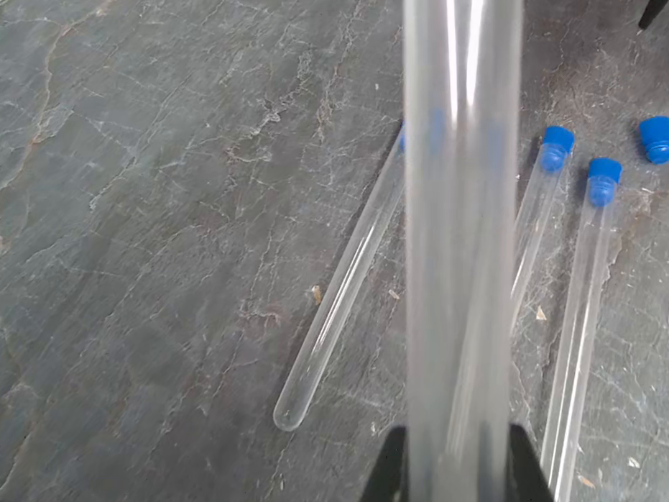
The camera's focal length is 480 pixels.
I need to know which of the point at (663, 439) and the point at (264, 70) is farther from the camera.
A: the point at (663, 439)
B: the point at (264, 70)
B
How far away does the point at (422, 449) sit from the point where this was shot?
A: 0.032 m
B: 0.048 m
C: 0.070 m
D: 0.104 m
C
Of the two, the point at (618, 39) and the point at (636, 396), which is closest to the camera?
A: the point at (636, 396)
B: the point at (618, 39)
A
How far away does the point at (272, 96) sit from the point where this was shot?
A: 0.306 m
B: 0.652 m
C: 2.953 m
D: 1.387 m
A
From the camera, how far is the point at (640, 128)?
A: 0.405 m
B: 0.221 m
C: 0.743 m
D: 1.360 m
B
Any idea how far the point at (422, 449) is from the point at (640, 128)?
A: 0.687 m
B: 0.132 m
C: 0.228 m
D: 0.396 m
C
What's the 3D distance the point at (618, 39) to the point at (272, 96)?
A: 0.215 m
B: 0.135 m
A
